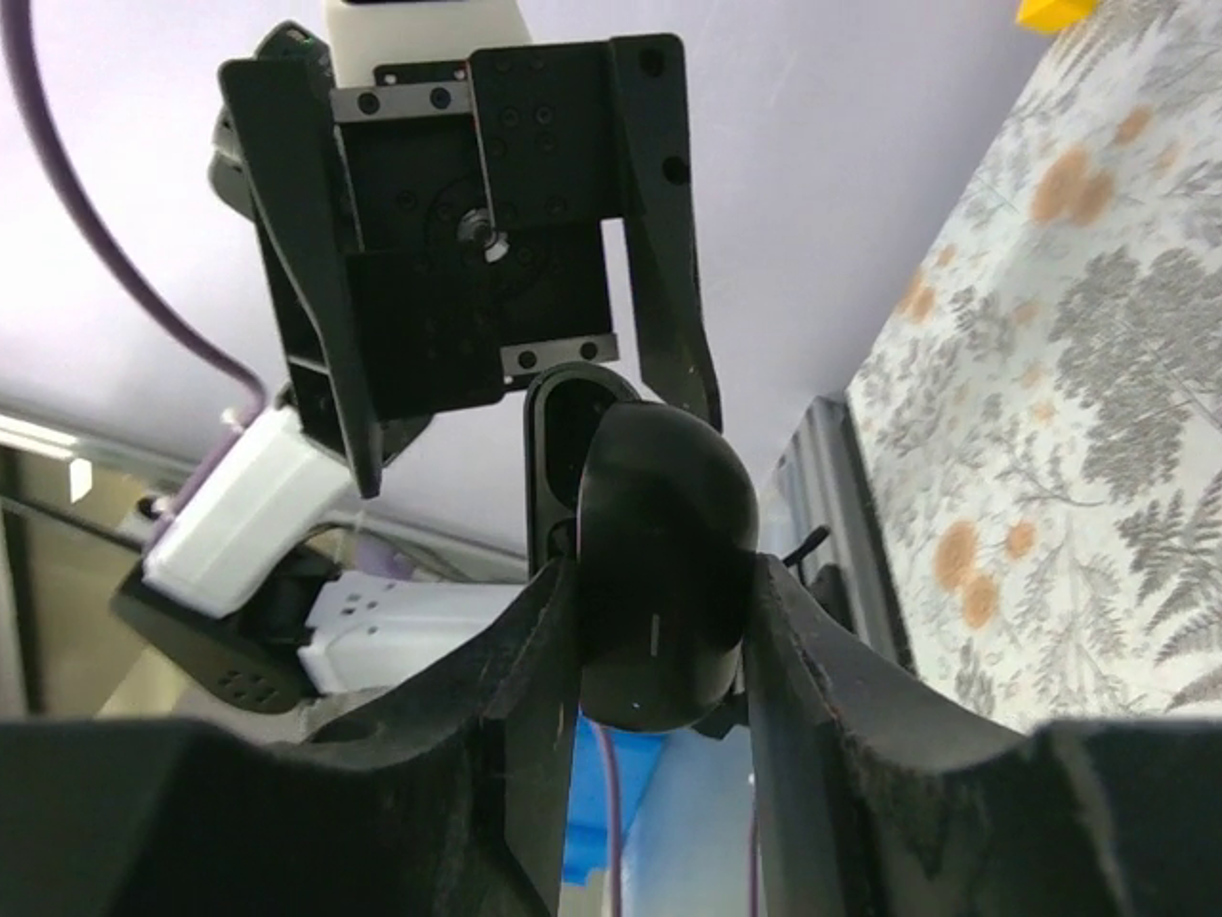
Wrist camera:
1. Verify: width of the case > 11 millimeters?
[1] No
[2] Yes
[2] Yes
2. What is the maximum extent of the case?
[1] 30 millimeters
[2] 55 millimeters
[2] 55 millimeters
3. Depth to the case, please.
[1] 57 millimeters
[2] 124 millimeters
[2] 124 millimeters
